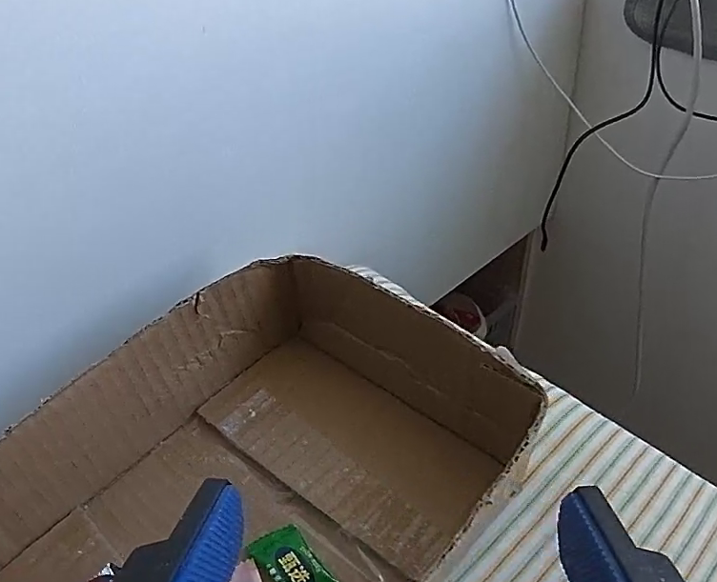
If you measured from the camera, would pixel (x=281, y=97) or pixel (x=642, y=113) be closer?
A. pixel (x=281, y=97)
B. pixel (x=642, y=113)
=> A. pixel (x=281, y=97)
Tell me the distance from the viewpoint to pixel (x=128, y=307).
A. 12.6 inches
B. 5.9 inches
=> A. 12.6 inches
What is the depth value of pixel (x=604, y=334)?
A. 25.5 inches
B. 38.8 inches
C. 16.8 inches
=> A. 25.5 inches
Judging from the image, how far is pixel (x=335, y=48) from pixel (x=281, y=97)?
A. 1.9 inches
B. 13.7 inches
C. 7.0 inches
D. 3.6 inches
=> A. 1.9 inches
How far would I have to move to get from pixel (x=642, y=113) to pixel (x=95, y=471) in a straight line?
A. 54.1 inches
B. 20.9 inches
C. 87.0 inches
D. 33.7 inches
=> B. 20.9 inches
Is the separation between pixel (x=335, y=48) and the camera under 7 inches?
A. Yes
B. No
=> B. No
